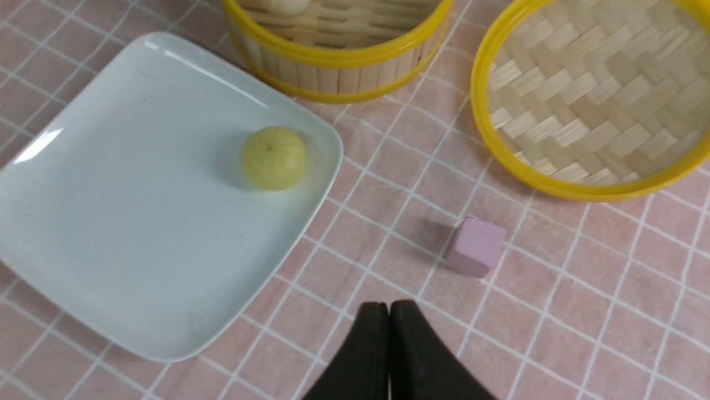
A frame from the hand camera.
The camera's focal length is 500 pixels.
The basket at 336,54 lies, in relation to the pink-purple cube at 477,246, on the left side of it in the image.
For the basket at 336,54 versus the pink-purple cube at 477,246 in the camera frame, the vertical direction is up.
